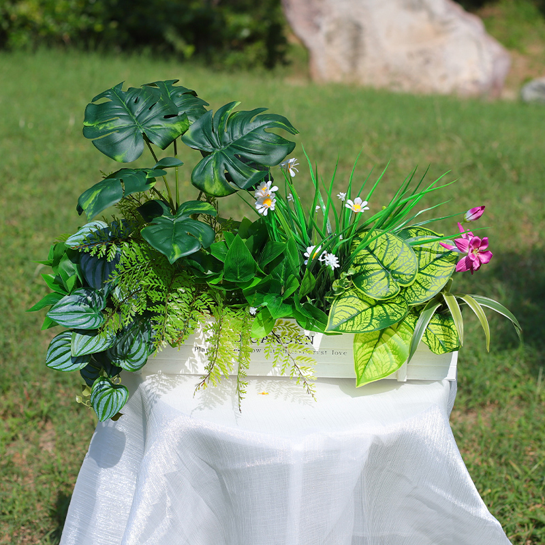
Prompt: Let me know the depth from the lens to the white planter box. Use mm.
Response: 1222 mm.

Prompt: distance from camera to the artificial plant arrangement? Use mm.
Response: 1171 mm.

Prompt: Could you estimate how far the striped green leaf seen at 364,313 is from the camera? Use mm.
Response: 1176 mm.

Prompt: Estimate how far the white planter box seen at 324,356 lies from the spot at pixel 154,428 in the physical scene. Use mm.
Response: 271 mm.

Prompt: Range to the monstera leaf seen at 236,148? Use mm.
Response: 1185 mm.

